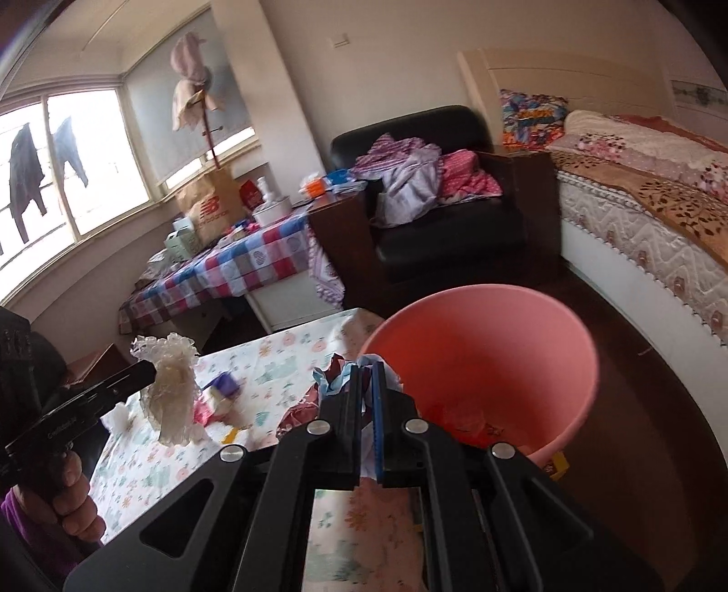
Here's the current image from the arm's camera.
Question: The wrap at (170,387) or the pink bin at (492,359), farther from camera?
A. the wrap B. the pink bin
Answer: B

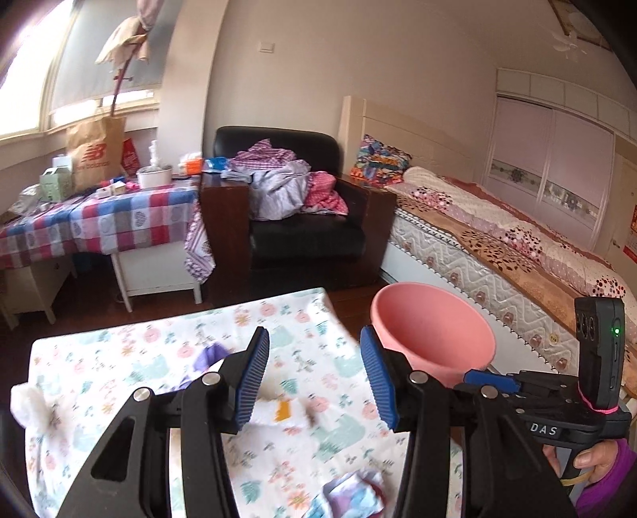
Question: The floral-cloth table at (120,358) or the bed at (498,247), farther from camera?
A. the bed B. the floral-cloth table
Answer: A

